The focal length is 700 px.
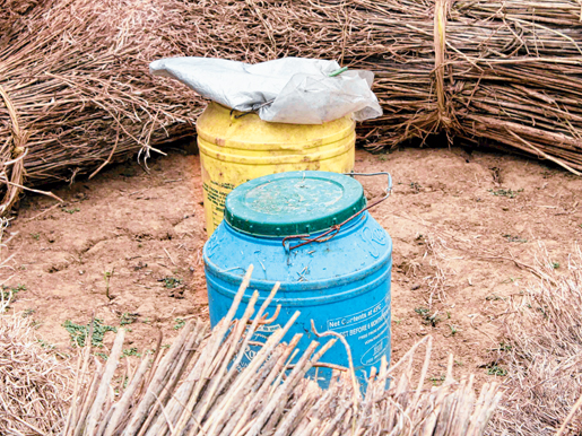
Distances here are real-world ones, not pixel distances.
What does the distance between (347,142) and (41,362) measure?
1.68 meters

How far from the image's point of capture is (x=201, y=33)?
561 cm

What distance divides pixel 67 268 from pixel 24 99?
3.86 ft

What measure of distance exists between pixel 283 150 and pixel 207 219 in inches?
25.9

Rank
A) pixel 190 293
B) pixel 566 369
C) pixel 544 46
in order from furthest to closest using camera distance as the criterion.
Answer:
1. pixel 544 46
2. pixel 190 293
3. pixel 566 369

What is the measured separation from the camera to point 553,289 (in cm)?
307

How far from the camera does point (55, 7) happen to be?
5276mm

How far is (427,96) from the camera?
5.58 m

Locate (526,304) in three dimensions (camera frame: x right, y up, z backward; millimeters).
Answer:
(1112, -409, -3347)

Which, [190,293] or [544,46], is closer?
[190,293]

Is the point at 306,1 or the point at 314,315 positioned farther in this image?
the point at 306,1

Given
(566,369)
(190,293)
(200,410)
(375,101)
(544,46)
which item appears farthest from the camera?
(544,46)

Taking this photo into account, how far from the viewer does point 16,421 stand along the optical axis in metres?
2.29

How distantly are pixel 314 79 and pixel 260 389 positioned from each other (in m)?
1.80

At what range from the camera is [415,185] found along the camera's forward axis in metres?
5.43

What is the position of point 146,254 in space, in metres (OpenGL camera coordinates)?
(-0.96, -0.24, -4.63)

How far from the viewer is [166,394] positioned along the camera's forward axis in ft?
6.01

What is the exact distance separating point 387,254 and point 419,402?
93cm

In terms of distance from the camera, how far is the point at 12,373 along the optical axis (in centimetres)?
251

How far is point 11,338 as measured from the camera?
2644 millimetres

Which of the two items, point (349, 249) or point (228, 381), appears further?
point (349, 249)

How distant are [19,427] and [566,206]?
400 centimetres

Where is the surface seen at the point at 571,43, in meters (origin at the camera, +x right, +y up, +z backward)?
(2.01, 1.25, -5.09)
